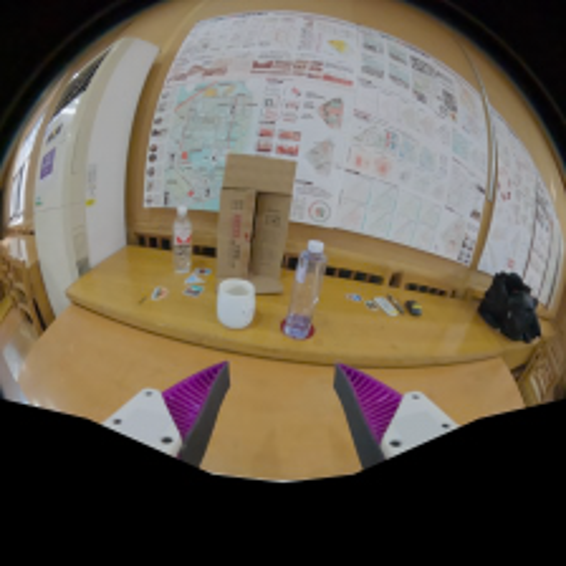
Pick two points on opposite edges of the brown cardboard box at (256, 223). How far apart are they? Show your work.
Actual span ~ 21.8 cm
Opposite edges: (218, 219), (286, 227)
Span in pixels = sqrt((286 - 218)**2 + (227 - 219)**2) = 68 px
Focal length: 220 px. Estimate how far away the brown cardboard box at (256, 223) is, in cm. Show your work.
Distance = focal length * actual span / span in pixels = 220 * 21.8 / 68 = 70.5 cm
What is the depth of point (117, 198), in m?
0.702
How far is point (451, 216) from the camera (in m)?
0.778
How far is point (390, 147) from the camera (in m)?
0.684
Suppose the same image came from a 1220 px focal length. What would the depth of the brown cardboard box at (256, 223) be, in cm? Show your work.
Distance = focal length * actual span / span in pixels = 1220 * 21.8 / 68 = 391.1 cm
